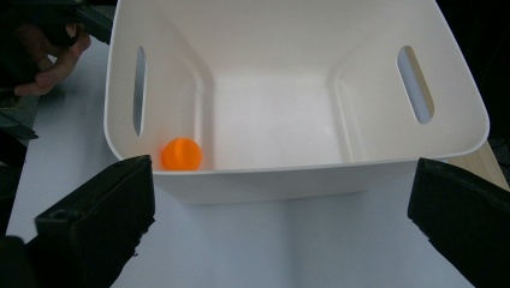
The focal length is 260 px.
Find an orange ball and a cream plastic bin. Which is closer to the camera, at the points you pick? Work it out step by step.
Orange ball: pixel (181, 156), depth ≈ 24.5 cm
Cream plastic bin: pixel (318, 90), depth ≈ 35.7 cm
Compare the depths: 24.5 < 35.7
Answer: orange ball
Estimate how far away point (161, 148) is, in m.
0.252
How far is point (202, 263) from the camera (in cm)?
26.5
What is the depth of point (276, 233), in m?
0.284
